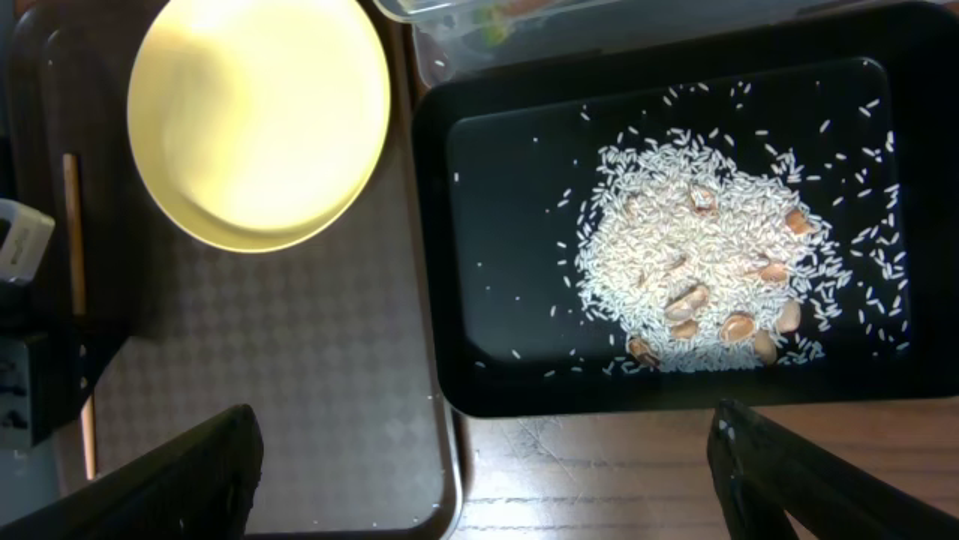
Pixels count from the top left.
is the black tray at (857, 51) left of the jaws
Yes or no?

no

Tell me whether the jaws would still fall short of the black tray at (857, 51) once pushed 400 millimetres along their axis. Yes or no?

no

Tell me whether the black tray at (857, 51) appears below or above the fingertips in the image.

above

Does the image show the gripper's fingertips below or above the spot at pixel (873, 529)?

above

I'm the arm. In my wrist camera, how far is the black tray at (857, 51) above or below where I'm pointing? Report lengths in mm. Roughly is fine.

69 millimetres up

